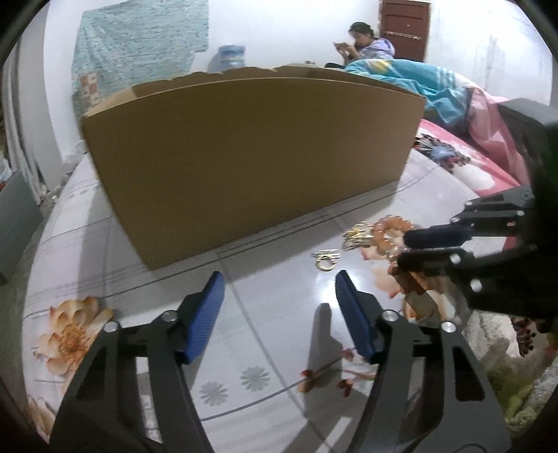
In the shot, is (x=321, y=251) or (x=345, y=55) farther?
(x=345, y=55)

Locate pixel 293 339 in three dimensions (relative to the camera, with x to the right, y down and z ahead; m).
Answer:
(0.008, 0.068, 0.110)

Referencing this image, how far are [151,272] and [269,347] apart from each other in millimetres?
99

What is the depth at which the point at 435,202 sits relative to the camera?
213 mm

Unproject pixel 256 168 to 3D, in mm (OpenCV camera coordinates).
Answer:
(-15, -33, 127)

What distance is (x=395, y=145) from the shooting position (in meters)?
0.191

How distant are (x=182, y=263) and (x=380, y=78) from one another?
82.3 centimetres

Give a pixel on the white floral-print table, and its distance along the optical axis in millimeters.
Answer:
(125, 282), 124 millimeters

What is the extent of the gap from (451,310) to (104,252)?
0.956 feet

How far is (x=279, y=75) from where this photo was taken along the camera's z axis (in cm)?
28.7

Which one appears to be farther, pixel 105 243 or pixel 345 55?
pixel 345 55

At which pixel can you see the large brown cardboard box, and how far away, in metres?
(251, 157), 0.120 metres

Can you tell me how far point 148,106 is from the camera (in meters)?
0.071

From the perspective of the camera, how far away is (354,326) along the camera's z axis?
0.082 metres

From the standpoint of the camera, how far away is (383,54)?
1.212 metres

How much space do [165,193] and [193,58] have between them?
2135 millimetres

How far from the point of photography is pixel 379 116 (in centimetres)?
14.9

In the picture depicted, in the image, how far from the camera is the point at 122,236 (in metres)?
0.155
